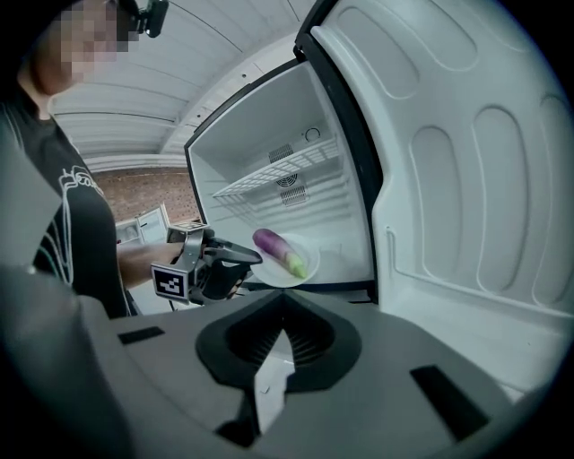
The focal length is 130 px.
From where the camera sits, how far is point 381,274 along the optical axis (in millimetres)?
110

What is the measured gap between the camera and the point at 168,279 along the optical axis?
0.480ft

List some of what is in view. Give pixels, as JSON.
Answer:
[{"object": "white wire shelf", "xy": [278, 175]}]

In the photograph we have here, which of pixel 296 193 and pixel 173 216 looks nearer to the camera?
pixel 296 193

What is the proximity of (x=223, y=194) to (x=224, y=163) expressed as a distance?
4.99 inches

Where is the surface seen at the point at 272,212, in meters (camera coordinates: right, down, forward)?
(-0.051, -0.059, 0.511)

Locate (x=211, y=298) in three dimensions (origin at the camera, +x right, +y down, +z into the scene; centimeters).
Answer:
(-12.1, 11.5, 19.1)

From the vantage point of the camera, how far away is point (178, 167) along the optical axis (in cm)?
246.0

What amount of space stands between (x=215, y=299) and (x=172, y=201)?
3.211 m

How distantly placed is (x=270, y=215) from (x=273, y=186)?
110 millimetres

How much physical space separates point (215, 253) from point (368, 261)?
0.279 m

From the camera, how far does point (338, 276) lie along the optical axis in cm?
25.6

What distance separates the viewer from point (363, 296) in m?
0.241

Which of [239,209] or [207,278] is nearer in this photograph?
[207,278]

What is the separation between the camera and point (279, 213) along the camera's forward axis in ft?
1.644

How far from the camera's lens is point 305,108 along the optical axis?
0.926 ft

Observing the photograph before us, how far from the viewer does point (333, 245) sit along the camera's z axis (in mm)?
429

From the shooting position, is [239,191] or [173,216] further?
[173,216]
